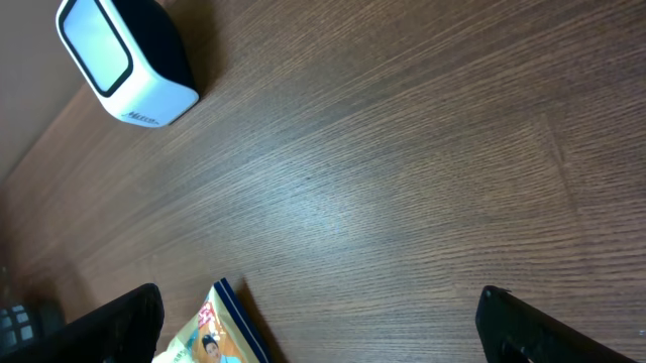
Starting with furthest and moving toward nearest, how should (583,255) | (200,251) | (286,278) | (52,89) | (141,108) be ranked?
(52,89), (200,251), (141,108), (286,278), (583,255)

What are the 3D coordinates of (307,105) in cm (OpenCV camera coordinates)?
(-1.0, -6.2, 27.0)

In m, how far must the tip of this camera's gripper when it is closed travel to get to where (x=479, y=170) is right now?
0.15

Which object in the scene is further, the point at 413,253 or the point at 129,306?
the point at 413,253

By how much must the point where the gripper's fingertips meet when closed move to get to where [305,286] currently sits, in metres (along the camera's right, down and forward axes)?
(-0.013, 0.058, 0.191)

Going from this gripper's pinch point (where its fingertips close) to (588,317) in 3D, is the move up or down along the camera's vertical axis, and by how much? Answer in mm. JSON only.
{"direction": "down", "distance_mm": 40}

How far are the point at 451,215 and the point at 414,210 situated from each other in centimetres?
2.5

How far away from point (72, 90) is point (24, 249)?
0.43m

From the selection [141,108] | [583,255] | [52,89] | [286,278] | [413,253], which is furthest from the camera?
[52,89]

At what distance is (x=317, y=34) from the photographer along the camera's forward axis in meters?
0.26

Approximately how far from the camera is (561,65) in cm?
17.7

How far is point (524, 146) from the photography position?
190 mm

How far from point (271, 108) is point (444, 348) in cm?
23.1

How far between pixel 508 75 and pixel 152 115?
32.6 centimetres

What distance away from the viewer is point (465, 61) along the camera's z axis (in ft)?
0.67

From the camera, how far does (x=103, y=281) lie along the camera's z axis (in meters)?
0.50

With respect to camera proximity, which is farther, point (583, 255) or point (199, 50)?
point (199, 50)

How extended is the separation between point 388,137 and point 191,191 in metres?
0.23

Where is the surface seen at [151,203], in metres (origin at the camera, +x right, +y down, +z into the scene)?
(-0.211, 0.028, 0.409)

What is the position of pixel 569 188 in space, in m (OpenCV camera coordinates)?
(0.138, 0.004, 0.179)

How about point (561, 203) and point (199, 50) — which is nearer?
point (561, 203)

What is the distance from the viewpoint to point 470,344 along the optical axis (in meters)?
0.21

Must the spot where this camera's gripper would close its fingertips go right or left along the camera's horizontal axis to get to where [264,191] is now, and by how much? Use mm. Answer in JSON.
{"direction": "left", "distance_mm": 50}

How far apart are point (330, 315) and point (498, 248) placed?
143mm

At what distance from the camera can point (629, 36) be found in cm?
16.2

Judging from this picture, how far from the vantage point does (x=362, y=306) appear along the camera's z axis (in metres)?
0.26

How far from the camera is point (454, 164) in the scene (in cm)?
21.1
